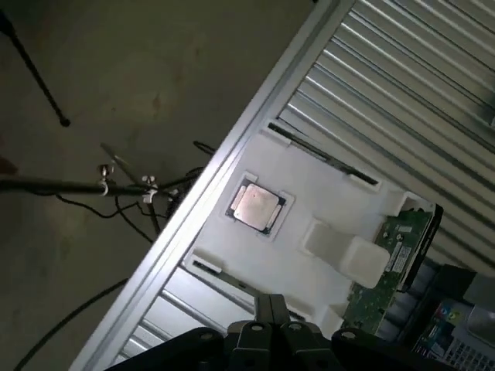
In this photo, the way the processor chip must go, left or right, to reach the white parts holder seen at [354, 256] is right.
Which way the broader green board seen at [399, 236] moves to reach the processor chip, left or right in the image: left.
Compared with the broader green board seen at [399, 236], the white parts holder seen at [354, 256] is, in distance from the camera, closer.
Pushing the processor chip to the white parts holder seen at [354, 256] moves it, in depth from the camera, closer
